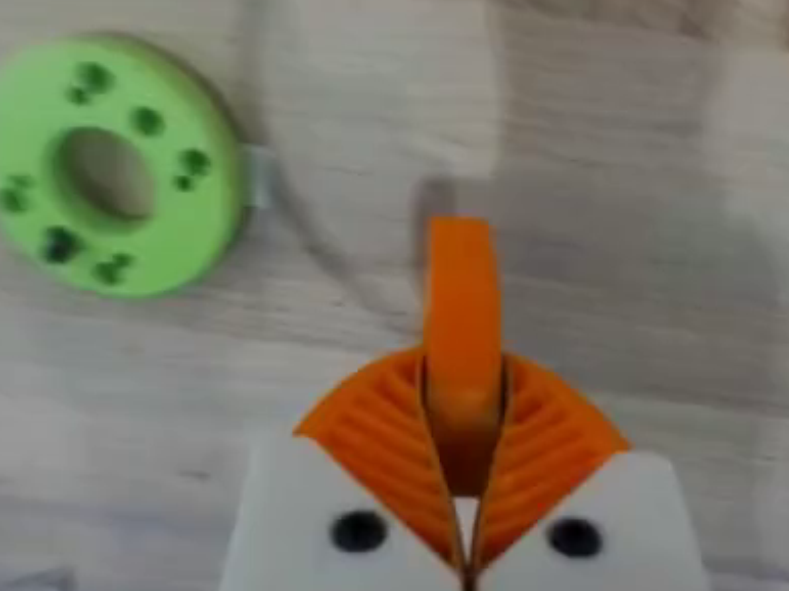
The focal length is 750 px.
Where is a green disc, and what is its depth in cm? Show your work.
Position in the image: (97, 82)
Opposite edges: (109, 37), (109, 295)
Span in the image = 295 - 37 = 258 px
Real span ≈ 9.0 cm
Distance = focal length · real span / span in the image = 750 · 9.0 / 258 = 26.2 cm
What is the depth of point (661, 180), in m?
0.27
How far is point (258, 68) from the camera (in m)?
0.25
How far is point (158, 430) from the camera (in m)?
0.33
